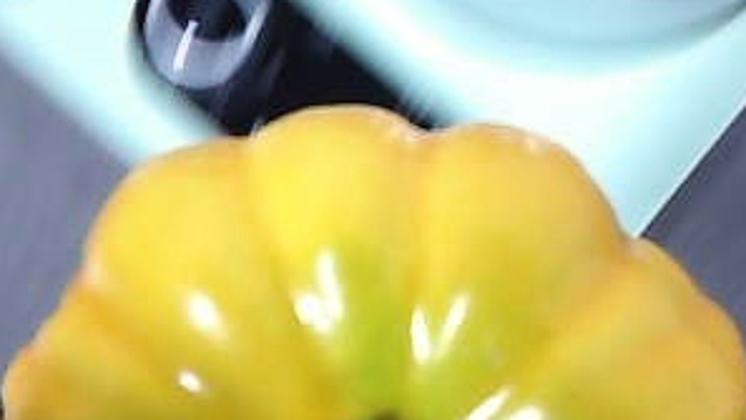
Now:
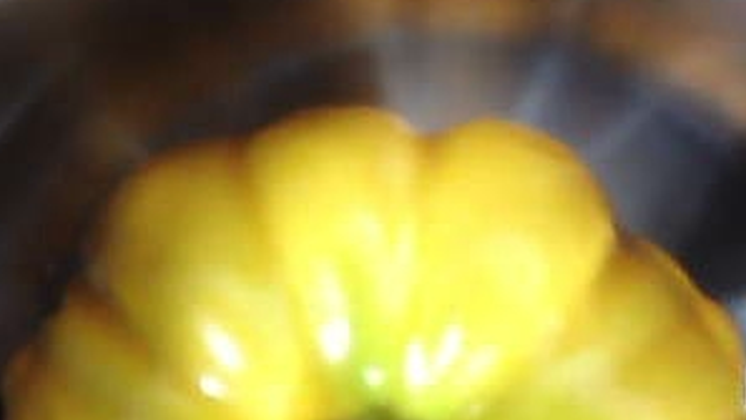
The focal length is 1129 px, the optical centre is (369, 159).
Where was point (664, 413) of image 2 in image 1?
moved
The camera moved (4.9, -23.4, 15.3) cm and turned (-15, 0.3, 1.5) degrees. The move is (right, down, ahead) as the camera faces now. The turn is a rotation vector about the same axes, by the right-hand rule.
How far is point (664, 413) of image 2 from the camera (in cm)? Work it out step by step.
Match in image 1: it moved, so can't triangulate
Estimated depth: about 9.7 cm
